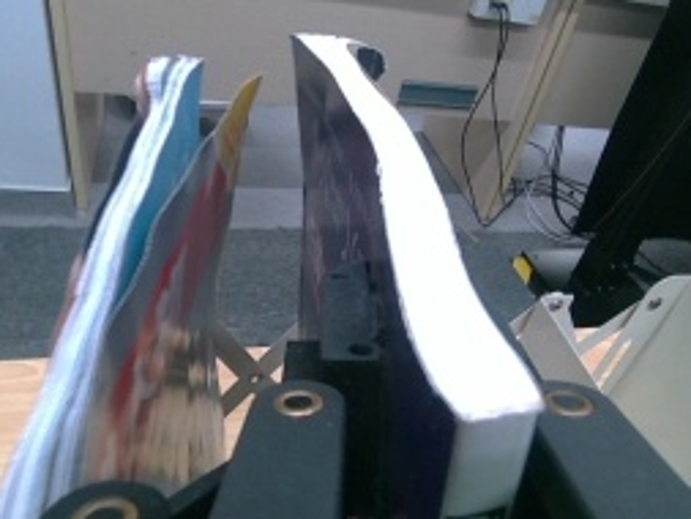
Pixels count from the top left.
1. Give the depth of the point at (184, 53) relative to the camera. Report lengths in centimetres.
Looks like 134.6 cm.
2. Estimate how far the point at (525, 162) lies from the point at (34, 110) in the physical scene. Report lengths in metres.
Somewhere around 1.469 m.
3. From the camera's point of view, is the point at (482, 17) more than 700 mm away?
yes
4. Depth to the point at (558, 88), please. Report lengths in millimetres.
1632 mm.
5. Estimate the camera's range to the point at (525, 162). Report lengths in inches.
Approximately 78.8 in.
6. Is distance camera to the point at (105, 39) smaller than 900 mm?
no
